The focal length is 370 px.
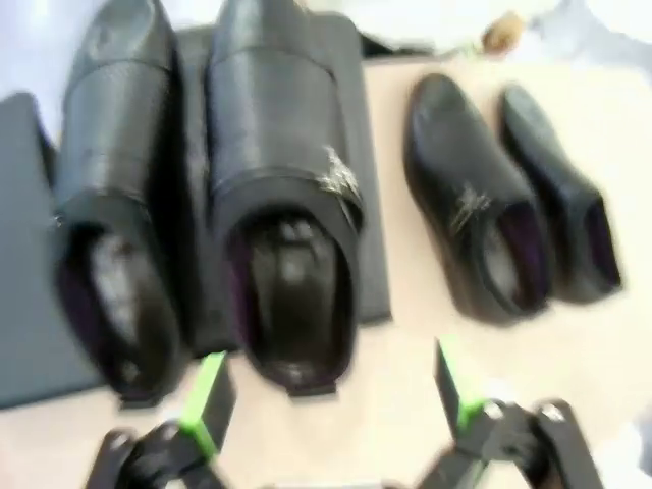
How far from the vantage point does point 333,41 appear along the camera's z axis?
23.8 cm

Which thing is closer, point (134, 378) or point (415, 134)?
point (134, 378)

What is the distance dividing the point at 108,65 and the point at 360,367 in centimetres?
32.3

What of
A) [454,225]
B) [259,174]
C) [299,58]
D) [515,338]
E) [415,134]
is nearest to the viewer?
[259,174]

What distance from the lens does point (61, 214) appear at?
0.470 ft

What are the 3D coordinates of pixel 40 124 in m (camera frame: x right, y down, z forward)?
(-0.213, -0.093, 0.203)

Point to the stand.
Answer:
(369, 214)

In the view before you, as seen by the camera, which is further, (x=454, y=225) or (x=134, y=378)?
(x=454, y=225)

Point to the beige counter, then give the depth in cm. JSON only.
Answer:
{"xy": [408, 337], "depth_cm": 35.4}

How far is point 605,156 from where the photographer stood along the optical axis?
16.49 inches

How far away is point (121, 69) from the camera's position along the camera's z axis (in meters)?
0.175

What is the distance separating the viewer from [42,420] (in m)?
0.284

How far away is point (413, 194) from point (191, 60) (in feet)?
0.788

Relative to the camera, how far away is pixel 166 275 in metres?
0.172

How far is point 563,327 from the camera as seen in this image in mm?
388

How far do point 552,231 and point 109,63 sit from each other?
403mm

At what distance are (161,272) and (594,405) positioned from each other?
0.556m

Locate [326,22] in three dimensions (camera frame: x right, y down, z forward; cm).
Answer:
(-0.1, -16.5, 23.4)

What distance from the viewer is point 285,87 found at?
185 mm
